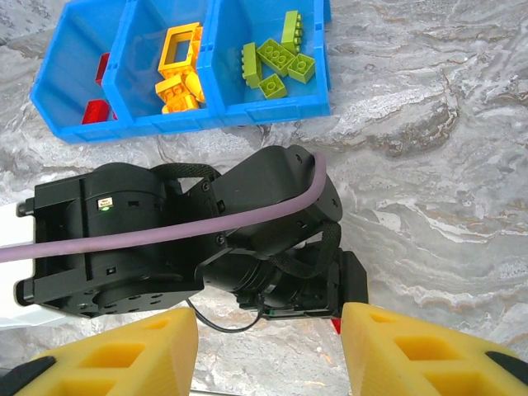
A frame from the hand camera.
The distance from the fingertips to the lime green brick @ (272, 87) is 441 mm.
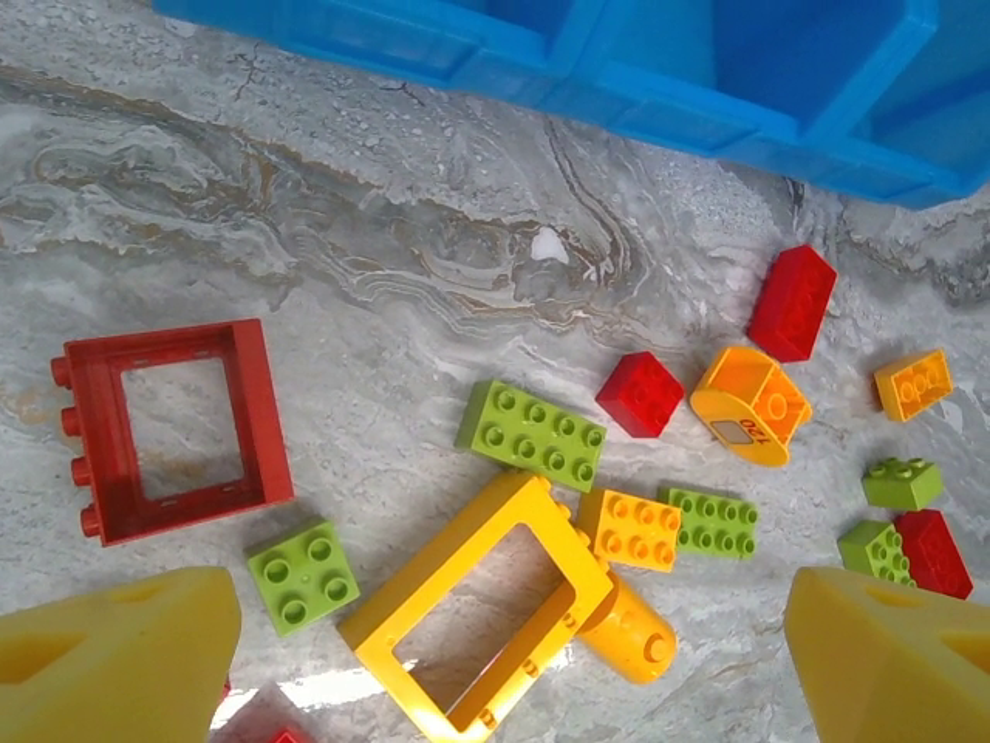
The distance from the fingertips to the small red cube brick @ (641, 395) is 215 mm.
